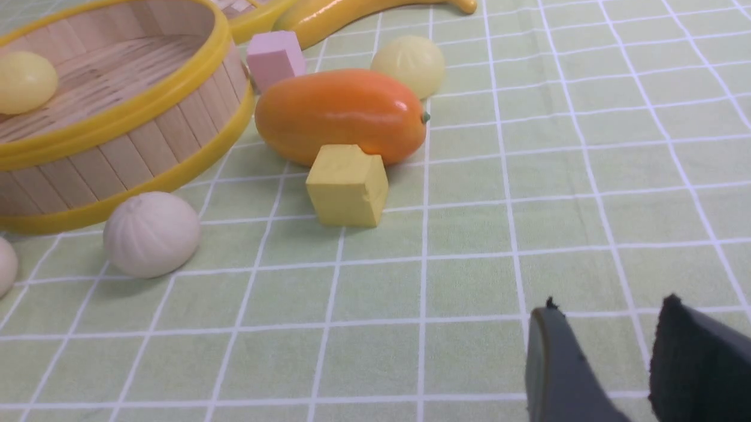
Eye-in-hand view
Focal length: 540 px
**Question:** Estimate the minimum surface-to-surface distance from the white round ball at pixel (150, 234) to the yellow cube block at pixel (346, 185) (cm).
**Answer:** 6.7 cm

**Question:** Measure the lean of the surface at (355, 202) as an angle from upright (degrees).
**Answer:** 2 deg

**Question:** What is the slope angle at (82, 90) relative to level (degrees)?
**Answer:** 2 deg

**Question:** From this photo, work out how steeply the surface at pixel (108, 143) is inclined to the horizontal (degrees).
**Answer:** 88 deg

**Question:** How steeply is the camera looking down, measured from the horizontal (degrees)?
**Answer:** 43 deg

